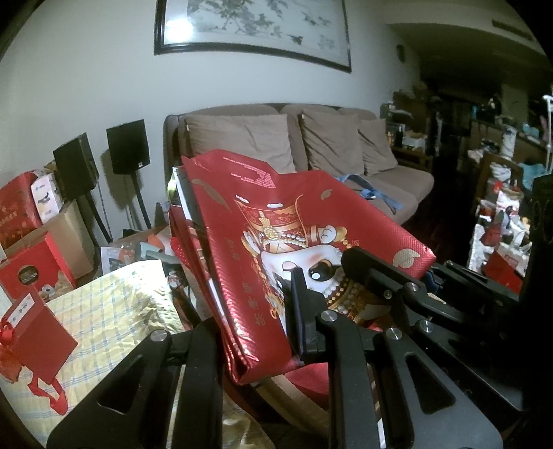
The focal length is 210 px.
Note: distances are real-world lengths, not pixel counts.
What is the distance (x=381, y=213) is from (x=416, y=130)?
2834mm

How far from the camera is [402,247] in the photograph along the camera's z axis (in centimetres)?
11.3

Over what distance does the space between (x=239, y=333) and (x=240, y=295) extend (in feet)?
0.049

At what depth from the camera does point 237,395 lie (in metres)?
0.246

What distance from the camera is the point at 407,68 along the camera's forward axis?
2.252 m

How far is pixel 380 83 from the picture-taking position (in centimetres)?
193.5

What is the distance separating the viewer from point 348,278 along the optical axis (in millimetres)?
122

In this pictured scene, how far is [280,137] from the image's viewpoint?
3.490ft

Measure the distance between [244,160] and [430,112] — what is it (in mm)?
3463

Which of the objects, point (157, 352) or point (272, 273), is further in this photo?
point (272, 273)

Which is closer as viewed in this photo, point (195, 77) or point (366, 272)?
point (366, 272)

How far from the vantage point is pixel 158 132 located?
3.054 ft

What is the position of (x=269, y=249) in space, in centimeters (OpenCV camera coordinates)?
(-0.3, 1.8, 14.0)

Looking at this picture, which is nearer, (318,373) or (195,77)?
(318,373)

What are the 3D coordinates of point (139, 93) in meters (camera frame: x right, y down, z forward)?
(-0.690, -0.656, 0.773)

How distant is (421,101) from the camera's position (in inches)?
79.45

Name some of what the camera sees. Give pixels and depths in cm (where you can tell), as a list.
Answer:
- checked cloth (114, 311): 27.2 cm
- red gift box (37, 338)

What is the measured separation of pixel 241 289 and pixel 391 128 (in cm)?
235.5
